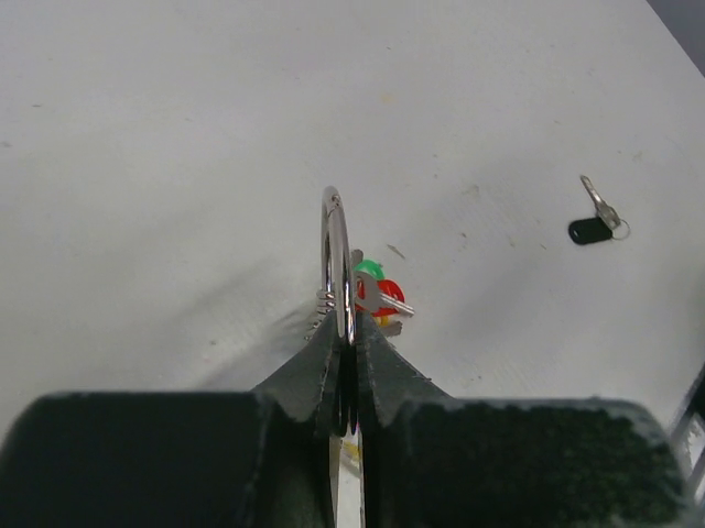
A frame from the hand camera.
**Question:** Of pixel (314,251) and pixel (685,86), which sits deeper in the scene?
1: pixel (314,251)
2: pixel (685,86)
**Answer:** 2

**Question:** Does pixel (619,99) appear deeper in the image than pixel (268,502)?
1: Yes
2: No
**Answer:** 1

**Question:** Find the distance between pixel (455,185) and the camera.
1: 12 in
2: 19 in
**Answer:** 1

